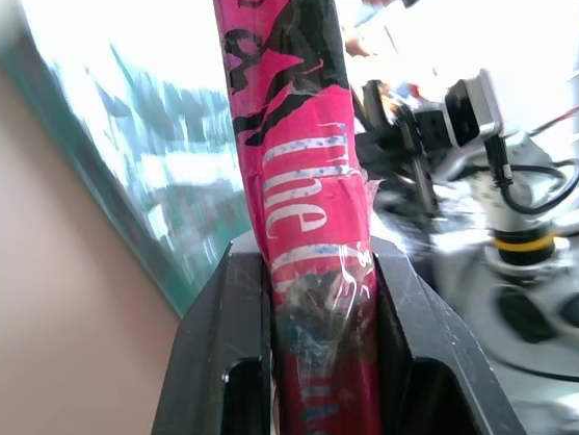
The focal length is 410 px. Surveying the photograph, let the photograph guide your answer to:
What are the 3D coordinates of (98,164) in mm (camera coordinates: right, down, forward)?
(-96, -26, 201)

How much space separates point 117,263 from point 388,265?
17.1 centimetres

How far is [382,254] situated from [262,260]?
2.1 centimetres

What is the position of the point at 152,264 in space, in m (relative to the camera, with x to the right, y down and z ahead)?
(-0.069, 0.024, 0.205)

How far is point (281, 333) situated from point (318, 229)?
0.02m

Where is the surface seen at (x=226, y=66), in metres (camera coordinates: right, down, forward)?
(-0.011, -0.027, 0.073)

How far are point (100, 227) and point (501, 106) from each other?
0.904 ft

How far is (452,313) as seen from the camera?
0.06 meters

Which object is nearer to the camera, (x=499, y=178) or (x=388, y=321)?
(x=388, y=321)

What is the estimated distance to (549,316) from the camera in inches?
15.27

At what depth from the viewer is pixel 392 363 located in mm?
61

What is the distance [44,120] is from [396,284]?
204 mm

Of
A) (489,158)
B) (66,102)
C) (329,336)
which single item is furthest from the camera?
(489,158)

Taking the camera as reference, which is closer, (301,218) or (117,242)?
(301,218)

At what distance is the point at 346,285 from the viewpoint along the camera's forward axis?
0.06 metres

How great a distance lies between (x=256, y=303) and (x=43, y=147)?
0.618ft

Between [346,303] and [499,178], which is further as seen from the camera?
[499,178]

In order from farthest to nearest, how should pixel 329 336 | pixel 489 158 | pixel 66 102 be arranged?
pixel 489 158
pixel 66 102
pixel 329 336

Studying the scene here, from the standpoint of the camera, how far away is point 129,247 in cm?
21.7

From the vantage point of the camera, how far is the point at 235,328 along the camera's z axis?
0.06 meters

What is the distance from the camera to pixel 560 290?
1.265ft

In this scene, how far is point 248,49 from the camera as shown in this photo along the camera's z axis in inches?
2.78

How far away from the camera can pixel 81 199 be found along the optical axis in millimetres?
206
